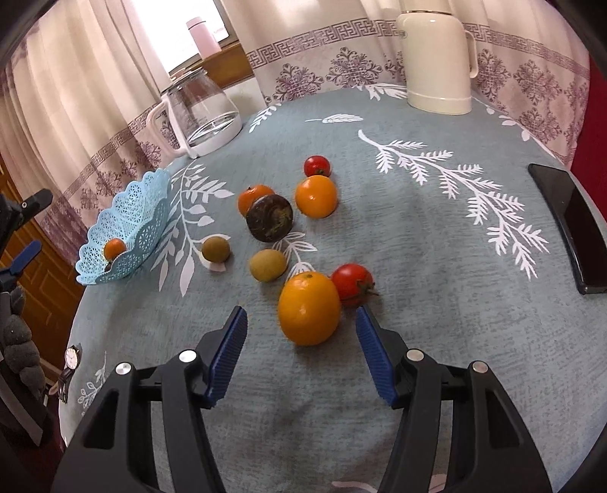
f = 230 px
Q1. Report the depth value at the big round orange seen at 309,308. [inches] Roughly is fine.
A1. 5 inches

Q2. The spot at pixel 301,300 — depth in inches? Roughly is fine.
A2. 5 inches

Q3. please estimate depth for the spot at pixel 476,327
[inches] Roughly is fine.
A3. 4 inches

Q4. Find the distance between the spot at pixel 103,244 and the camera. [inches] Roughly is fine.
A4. 12 inches

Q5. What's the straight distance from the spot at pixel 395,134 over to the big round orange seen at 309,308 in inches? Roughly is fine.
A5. 10 inches

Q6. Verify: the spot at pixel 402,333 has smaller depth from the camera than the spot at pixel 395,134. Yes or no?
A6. yes

